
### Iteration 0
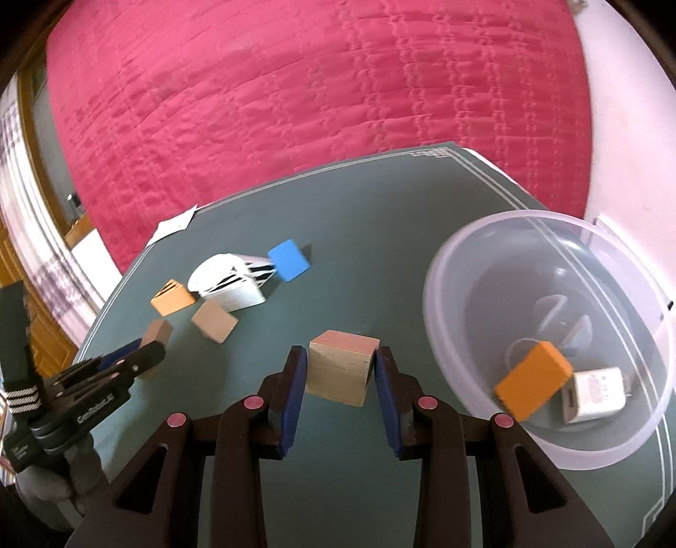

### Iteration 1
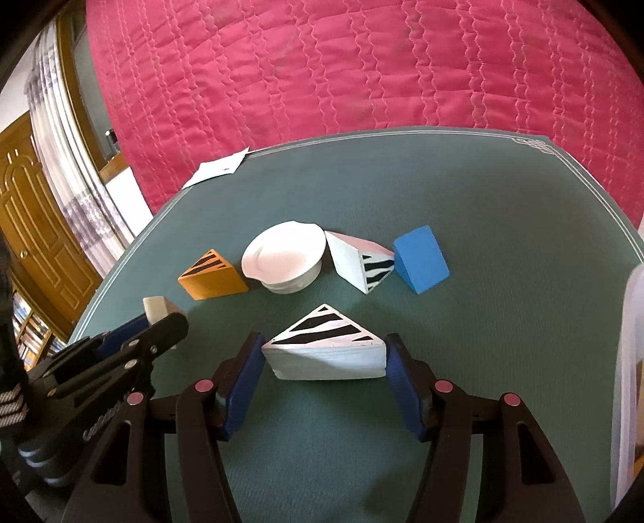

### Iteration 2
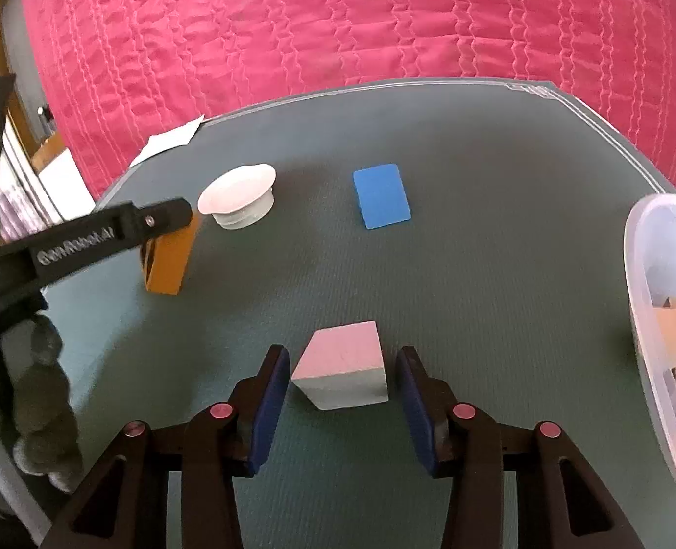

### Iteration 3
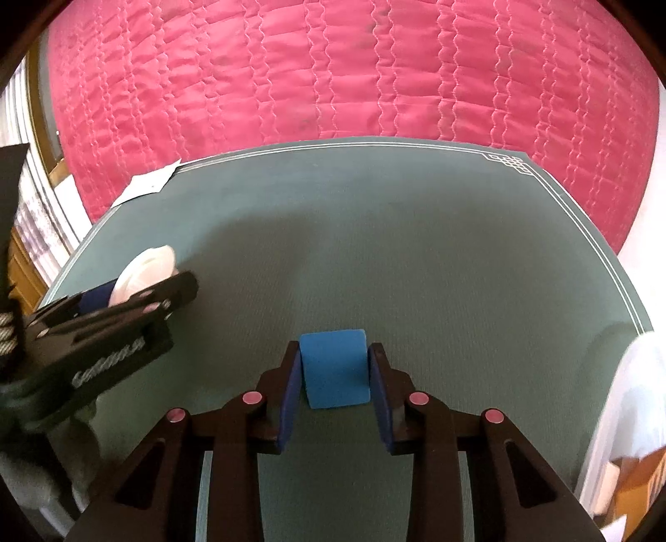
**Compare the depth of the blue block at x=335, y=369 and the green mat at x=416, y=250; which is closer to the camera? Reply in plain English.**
The blue block, it seems.

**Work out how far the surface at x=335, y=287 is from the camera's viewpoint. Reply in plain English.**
I'd estimate 165 millimetres.

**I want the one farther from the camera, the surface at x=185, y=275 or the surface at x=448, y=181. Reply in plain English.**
The surface at x=448, y=181 lies farther out.

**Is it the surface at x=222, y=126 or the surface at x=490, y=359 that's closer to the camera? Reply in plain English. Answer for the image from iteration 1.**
The surface at x=490, y=359 is nearer the lens.

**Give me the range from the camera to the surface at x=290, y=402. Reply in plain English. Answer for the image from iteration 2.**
About 127 millimetres from the camera.

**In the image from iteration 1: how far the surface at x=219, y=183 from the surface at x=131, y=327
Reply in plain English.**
~335 millimetres

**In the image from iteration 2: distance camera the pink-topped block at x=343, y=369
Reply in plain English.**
I'd say 106 millimetres.

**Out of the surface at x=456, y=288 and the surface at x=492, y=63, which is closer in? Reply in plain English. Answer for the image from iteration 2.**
The closer one is the surface at x=456, y=288.

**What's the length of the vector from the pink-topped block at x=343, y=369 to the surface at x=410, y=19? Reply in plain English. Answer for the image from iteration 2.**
They're about 512 millimetres apart.

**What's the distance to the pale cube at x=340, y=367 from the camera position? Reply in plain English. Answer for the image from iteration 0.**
Close to 115 millimetres.

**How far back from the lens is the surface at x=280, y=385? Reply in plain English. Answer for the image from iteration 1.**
The depth is 132 millimetres.

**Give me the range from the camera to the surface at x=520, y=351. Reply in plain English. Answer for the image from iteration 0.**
Its depth is about 142 millimetres.

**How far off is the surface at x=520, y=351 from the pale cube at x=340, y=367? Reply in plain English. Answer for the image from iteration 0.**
Somewhere around 127 millimetres.

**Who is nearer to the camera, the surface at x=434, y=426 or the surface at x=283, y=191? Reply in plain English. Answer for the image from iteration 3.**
That would be the surface at x=434, y=426.

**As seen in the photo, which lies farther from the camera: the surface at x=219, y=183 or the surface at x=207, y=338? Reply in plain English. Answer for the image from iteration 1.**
I think the surface at x=219, y=183.

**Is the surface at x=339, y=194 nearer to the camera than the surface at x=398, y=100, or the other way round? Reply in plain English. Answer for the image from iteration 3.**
That would be the surface at x=339, y=194.

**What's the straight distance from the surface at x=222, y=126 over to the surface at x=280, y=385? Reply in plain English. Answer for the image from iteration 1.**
It comes to 576 millimetres.

